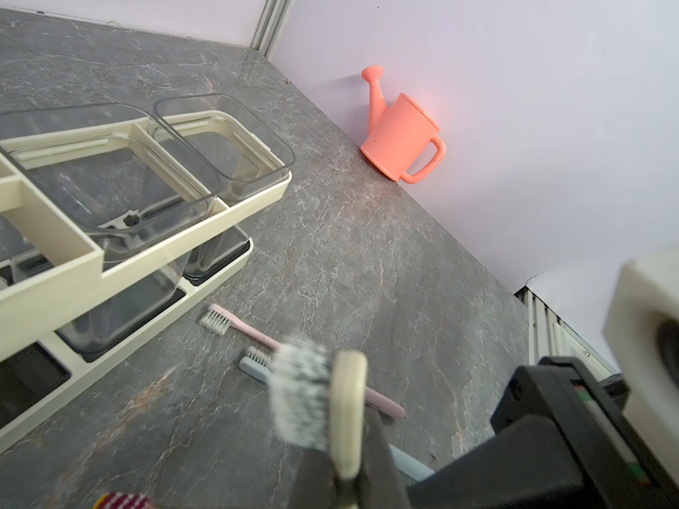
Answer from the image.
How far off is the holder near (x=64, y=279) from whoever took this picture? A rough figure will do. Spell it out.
eleven centimetres
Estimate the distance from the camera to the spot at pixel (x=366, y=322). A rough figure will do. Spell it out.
thirty-five centimetres
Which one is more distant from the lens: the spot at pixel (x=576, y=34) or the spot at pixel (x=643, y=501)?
the spot at pixel (x=576, y=34)
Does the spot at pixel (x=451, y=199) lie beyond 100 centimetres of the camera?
no
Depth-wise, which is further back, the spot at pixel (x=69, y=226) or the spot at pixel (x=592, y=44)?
the spot at pixel (x=592, y=44)
